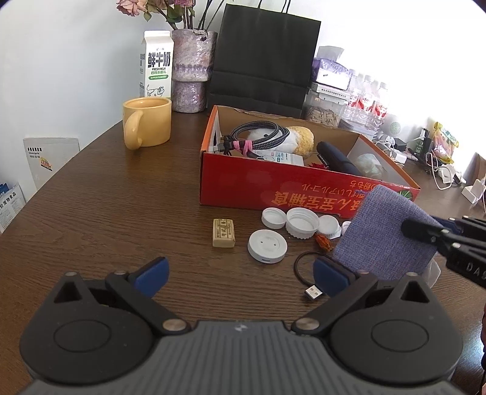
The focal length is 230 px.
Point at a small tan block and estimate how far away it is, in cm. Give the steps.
Pixel: (224, 233)
Edges: (212, 233), (234, 233)
Apparent size = 234 − 212 = 22 px
Actual size ≈ 2.2 cm
Distance = focal length × actual size ÷ apparent size = 230 × 2.2 ÷ 22 = 23.0 cm
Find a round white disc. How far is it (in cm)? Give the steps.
Pixel: (267, 245)
Edges: (248, 240), (285, 252)
Apparent size = √((285 − 248)² + (252 − 240)²) = 39 px
Actual size ≈ 4.0 cm
Distance = focal length × actual size ÷ apparent size = 230 × 4.0 ÷ 39 = 23.6 cm
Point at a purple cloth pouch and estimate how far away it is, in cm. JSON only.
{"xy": [386, 234], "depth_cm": 19.4}
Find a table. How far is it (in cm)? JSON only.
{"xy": [106, 212], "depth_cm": 24.0}
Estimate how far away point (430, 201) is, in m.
0.418
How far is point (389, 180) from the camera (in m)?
0.349
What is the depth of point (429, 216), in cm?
16.2
